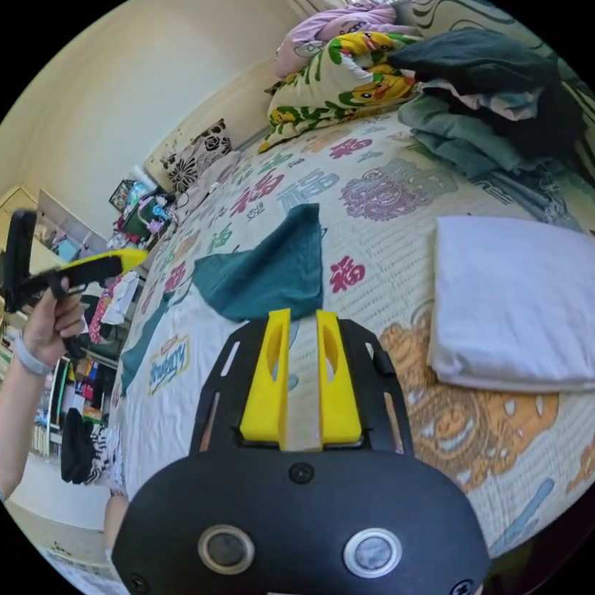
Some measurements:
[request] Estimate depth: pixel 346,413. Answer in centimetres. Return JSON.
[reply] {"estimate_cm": 6.1}
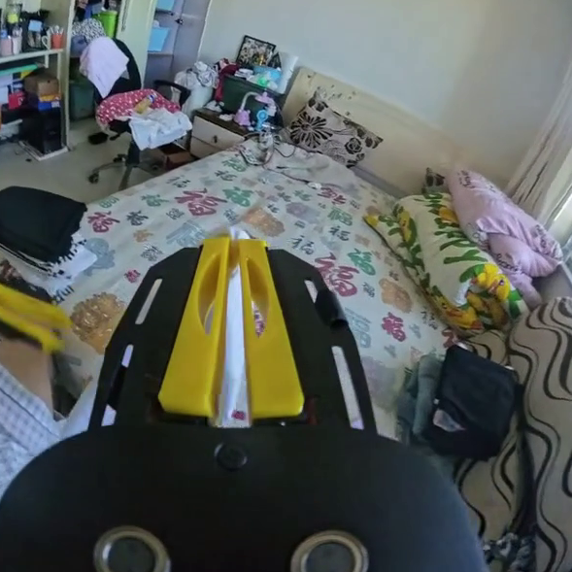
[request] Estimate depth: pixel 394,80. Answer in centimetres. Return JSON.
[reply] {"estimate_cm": 179.9}
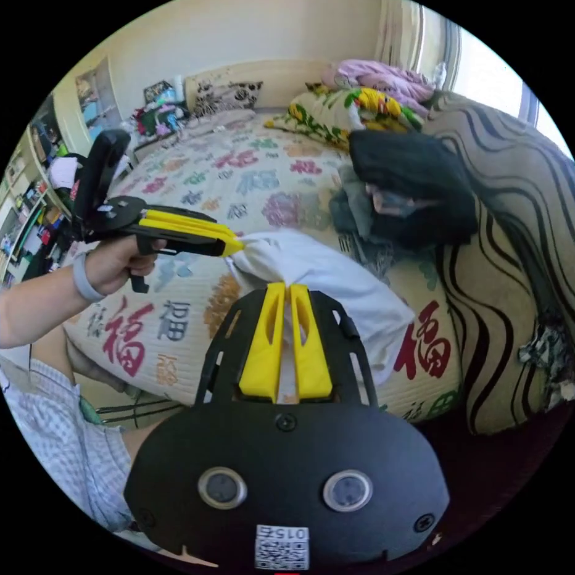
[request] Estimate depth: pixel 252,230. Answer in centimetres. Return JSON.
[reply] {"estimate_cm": 46.8}
